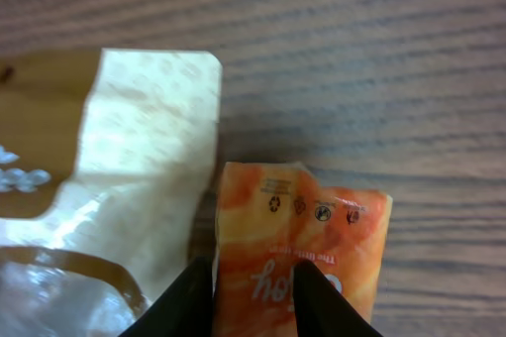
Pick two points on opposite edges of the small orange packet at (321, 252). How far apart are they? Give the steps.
Physical span ≈ 4.5 cm
Opposite edges: (218, 249), (381, 255)
Span in pixels = √((381 - 218)² + (255 - 249)²) = 163 px
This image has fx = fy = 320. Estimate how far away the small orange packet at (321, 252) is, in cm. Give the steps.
Depth = focal length · physical span / span in pixels = 320 · 4.5 / 163 = 8.8 cm
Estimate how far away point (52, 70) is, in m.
0.117
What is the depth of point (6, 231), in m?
0.092
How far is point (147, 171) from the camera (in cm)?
10.3
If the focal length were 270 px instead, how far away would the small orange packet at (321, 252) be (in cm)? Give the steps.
Depth = focal length · physical span / span in pixels = 270 · 4.5 / 163 = 7.5 cm
